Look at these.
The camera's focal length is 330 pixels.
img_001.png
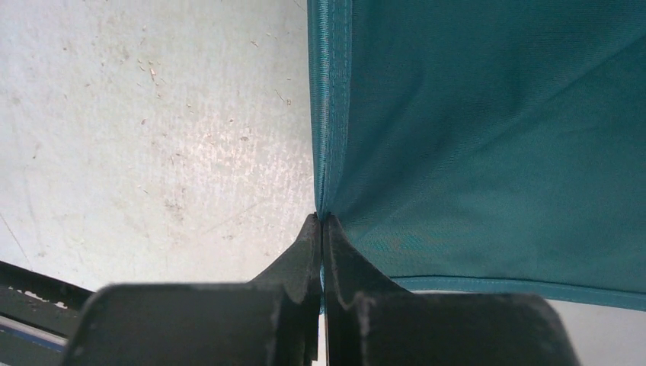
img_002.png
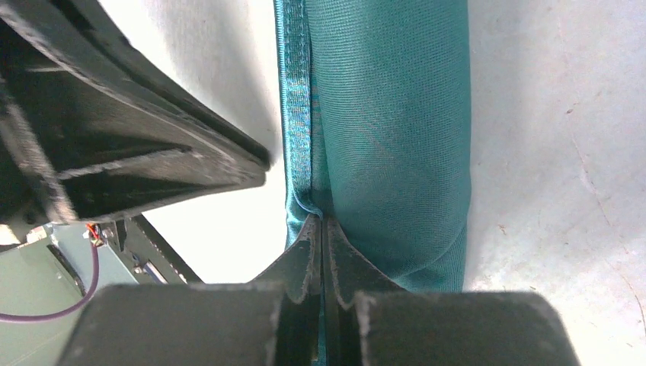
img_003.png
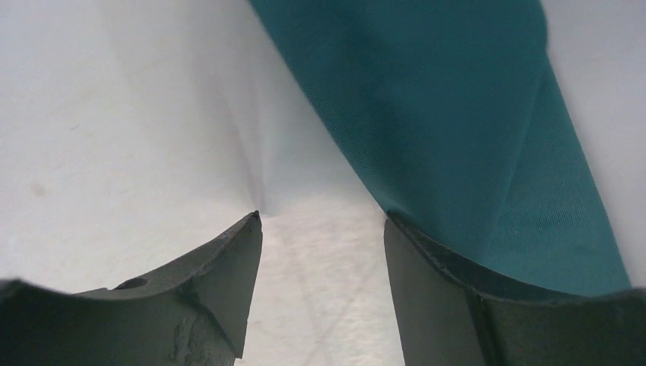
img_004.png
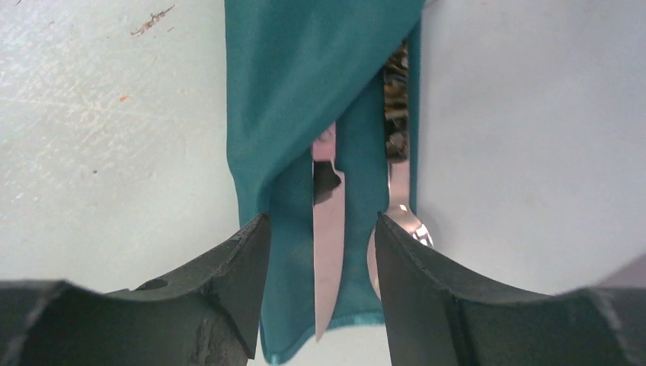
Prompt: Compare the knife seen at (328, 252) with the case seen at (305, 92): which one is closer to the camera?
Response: The case.

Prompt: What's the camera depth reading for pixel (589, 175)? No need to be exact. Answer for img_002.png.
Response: 88 millimeters.

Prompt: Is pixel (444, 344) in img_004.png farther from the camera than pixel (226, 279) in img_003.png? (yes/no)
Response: No.

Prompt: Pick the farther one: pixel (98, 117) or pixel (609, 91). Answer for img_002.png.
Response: Pixel (98, 117).

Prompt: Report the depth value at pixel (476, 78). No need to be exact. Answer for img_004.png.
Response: 182 millimeters.

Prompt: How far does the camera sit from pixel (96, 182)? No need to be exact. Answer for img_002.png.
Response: 139 millimeters.

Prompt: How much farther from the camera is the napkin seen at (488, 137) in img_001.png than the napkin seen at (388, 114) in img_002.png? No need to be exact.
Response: 53 millimeters.

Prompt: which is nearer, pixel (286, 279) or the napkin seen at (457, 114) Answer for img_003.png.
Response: The napkin seen at (457, 114).

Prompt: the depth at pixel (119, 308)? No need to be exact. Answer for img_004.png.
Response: 42 millimeters.

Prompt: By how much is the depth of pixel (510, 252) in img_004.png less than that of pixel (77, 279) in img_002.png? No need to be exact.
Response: 535 millimeters.

